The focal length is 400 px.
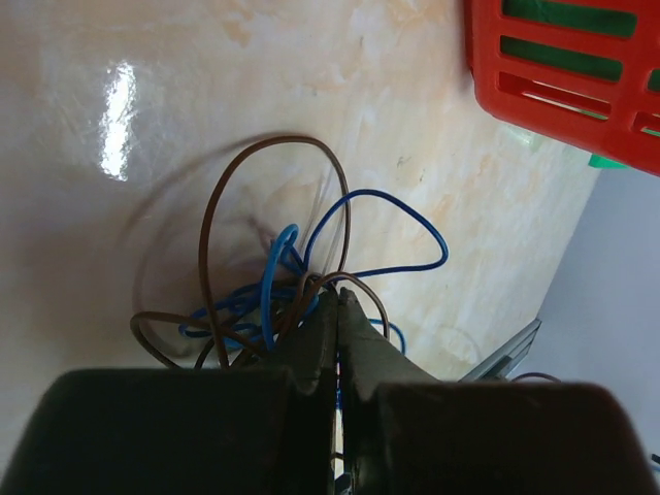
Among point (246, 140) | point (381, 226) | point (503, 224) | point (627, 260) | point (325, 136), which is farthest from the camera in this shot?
point (627, 260)

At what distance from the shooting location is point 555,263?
24.94 inches

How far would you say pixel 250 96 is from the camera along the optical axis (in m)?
0.100

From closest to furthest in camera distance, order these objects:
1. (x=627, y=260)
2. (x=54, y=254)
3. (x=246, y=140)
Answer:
(x=54, y=254)
(x=246, y=140)
(x=627, y=260)

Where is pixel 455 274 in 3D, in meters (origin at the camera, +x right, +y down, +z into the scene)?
(0.082, 0.018, 0.275)

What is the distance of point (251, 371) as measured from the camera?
0.112 feet

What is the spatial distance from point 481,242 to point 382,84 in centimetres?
18.6

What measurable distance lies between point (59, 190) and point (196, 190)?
29 mm

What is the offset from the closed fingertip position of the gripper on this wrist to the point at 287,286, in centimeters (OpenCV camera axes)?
(-1.7, -0.7, -1.5)

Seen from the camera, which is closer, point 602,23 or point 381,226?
point 602,23

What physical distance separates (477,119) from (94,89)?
0.182 meters

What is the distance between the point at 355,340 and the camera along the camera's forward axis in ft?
0.310

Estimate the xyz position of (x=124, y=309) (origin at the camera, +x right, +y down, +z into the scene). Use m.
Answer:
(-0.051, 0.015, 0.096)

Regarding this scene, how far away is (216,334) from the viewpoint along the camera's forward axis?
0.109 m

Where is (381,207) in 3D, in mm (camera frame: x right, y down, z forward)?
(19, -17, 167)

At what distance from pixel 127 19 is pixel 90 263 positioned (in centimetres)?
4.9

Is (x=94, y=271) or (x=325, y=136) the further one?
(x=325, y=136)

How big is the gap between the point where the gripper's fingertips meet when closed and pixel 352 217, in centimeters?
3.2

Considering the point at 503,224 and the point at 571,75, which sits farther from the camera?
the point at 503,224

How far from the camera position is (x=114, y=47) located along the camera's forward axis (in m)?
0.074

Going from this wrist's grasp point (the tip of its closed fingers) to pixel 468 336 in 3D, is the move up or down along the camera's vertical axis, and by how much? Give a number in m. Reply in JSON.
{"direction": "down", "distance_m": 0.063}

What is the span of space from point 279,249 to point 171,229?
1.37 inches

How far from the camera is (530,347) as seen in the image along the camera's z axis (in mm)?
779

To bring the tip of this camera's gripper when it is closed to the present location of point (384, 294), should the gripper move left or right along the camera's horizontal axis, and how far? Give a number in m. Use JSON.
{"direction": "right", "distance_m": 0.023}

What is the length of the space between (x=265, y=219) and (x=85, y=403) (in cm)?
9.0

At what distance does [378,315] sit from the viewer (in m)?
0.205

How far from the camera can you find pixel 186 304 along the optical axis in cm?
11.0
